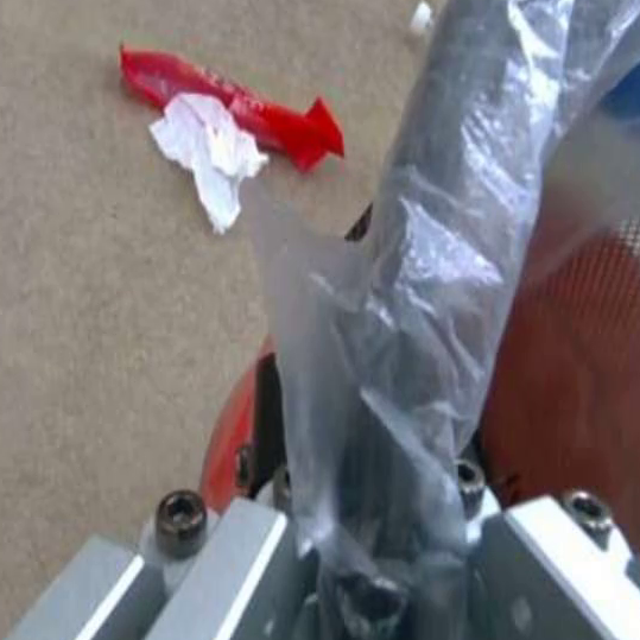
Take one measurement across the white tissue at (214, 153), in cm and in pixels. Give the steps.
Actual size ≈ 6.6 cm
Opposite edges: (189, 170), (246, 133)
Size in pixels = √((246 - 189)² + (170 - 133)²) = 68 px
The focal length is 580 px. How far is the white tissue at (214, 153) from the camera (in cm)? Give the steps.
Depth = focal length · actual size / size in pixels = 580 · 6.6 / 68 = 56.3 cm
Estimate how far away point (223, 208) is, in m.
0.547
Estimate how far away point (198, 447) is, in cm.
45.6
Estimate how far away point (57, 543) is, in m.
0.388
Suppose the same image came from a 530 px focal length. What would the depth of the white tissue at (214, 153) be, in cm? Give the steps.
Depth = focal length · actual size / size in pixels = 530 · 6.6 / 68 = 51.4 cm
